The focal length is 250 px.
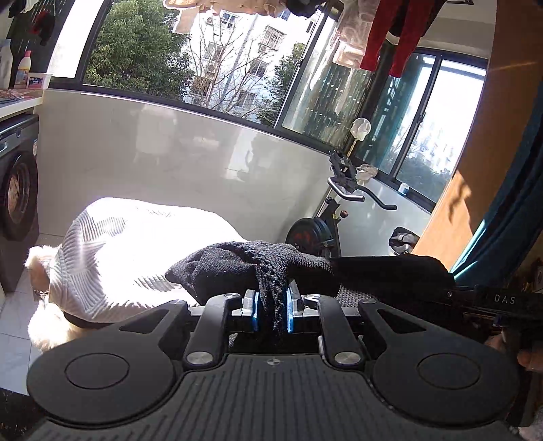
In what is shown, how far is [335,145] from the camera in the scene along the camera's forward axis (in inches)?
79.57

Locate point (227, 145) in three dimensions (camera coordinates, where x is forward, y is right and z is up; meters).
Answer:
(1.663, -0.317, 0.540)

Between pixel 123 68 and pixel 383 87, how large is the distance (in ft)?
6.688

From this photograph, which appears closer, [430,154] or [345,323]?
[345,323]

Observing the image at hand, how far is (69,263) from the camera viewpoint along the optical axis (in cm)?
24.6

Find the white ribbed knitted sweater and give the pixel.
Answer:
[112,257]

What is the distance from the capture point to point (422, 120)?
1.525 m

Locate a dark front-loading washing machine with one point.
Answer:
(17, 203)

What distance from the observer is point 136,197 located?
1578 millimetres

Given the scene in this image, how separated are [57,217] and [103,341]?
1882 mm

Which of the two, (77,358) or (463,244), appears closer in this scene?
(77,358)

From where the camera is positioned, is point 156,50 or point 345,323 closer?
point 345,323

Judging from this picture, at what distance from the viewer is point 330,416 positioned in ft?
0.132

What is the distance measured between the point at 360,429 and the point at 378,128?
88.19 inches

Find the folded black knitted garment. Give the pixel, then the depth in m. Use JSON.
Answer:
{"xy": [257, 267], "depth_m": 0.137}

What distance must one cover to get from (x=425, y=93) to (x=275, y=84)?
1.163 meters

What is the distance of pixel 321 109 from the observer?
6.039ft

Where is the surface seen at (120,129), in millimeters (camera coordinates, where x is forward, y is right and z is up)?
(1314, -973, 605)

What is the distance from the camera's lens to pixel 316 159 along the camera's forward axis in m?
1.959

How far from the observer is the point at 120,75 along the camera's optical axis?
1.217 meters
